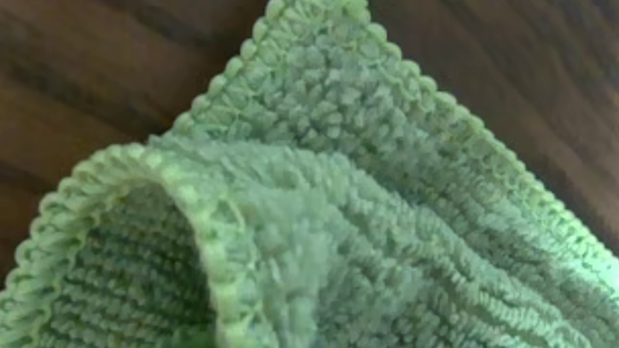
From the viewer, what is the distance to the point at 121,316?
0.234ft

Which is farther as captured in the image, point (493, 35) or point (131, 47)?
point (493, 35)

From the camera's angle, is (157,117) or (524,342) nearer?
(157,117)

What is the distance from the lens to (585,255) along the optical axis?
0.346 ft

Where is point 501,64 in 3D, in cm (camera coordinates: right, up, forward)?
(2.6, 1.5, 9.0)

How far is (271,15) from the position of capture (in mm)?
71

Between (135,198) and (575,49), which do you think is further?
(575,49)

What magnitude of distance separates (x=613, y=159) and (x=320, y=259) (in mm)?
59

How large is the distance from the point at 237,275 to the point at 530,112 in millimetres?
53

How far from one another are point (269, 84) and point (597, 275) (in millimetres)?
69

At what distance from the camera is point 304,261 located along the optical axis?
0.071 metres

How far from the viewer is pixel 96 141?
6.8cm

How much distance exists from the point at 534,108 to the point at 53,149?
0.211 feet

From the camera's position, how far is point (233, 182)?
66 mm

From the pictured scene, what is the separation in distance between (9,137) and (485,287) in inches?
2.55

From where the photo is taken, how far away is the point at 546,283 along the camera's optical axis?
10.4 centimetres

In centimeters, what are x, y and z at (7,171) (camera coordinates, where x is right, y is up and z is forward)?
(-2.9, 0.0, 6.5)

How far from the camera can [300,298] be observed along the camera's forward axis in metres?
0.071

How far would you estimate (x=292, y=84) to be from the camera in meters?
0.074

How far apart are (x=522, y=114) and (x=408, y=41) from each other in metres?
0.023

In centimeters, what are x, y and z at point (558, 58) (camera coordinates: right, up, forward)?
(3.5, 1.6, 9.4)
